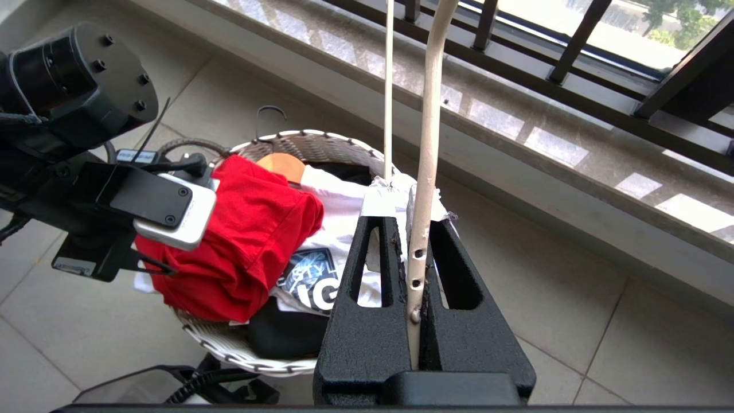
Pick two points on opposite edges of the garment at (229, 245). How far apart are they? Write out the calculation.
Physical size ≈ 21.3 cm
Opposite edges: (165, 302), (294, 189)
Size in the image = √((294 − 165)² + (302 − 189)²) = 171 px
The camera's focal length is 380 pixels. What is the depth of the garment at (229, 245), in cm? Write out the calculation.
Depth = focal length × physical size / size in the image = 380 × 21.3 / 171 = 47.3 cm
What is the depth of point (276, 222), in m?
0.465
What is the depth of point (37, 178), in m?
0.215
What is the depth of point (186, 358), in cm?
80.5
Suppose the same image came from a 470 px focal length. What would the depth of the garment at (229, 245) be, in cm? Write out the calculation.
Depth = focal length × physical size / size in the image = 470 × 21.3 / 171 = 58.5 cm
